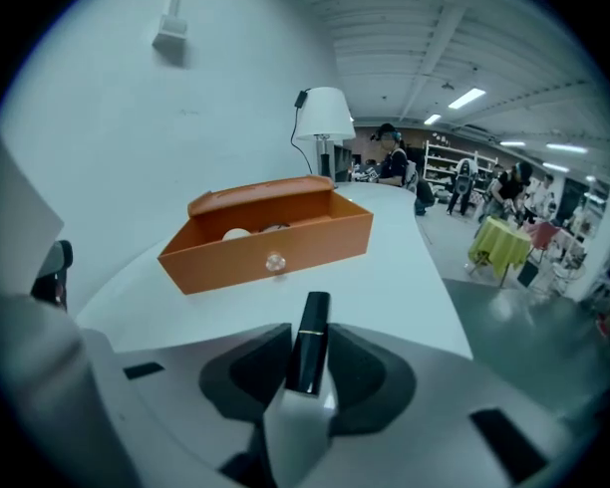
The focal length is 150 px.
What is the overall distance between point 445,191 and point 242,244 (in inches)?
222.09

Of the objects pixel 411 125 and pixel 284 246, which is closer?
pixel 284 246

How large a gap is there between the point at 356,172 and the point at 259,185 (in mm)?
4117

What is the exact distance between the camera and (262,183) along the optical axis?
335 millimetres

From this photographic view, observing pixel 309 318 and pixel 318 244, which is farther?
pixel 318 244

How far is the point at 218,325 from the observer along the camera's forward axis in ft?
0.387

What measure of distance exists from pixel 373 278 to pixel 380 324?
0.182ft

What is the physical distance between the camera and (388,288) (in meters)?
0.138

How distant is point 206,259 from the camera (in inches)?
5.32

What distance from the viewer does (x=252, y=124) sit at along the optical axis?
19.53 inches

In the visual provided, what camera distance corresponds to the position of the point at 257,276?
163 mm

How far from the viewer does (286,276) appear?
16.9 cm

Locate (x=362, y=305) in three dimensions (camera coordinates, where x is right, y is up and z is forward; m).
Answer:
(0.052, -0.056, 0.126)

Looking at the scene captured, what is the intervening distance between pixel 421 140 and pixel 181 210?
5682 mm

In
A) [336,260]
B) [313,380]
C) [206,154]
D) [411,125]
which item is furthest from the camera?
[411,125]

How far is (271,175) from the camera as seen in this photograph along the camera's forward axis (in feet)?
2.174

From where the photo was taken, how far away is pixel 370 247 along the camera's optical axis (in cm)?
20.4

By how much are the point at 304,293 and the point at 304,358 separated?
0.062 meters

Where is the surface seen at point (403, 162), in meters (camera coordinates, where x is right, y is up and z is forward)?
(0.933, 0.789, 1.188)

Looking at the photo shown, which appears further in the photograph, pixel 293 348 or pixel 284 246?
pixel 284 246

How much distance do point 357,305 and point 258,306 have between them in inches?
3.66

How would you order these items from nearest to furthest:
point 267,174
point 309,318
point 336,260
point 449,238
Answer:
1. point 309,318
2. point 336,260
3. point 267,174
4. point 449,238

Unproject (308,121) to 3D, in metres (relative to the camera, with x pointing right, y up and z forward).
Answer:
(0.008, 0.398, 0.411)
